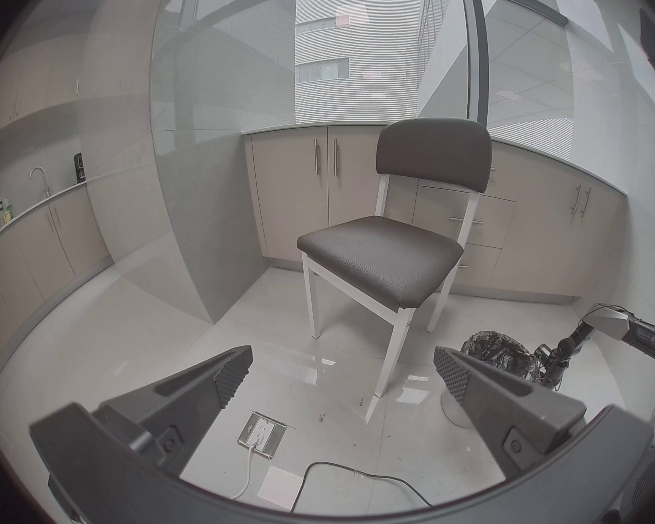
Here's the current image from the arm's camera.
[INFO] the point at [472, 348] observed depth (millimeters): 417
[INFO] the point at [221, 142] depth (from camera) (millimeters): 673
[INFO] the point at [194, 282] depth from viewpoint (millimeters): 694
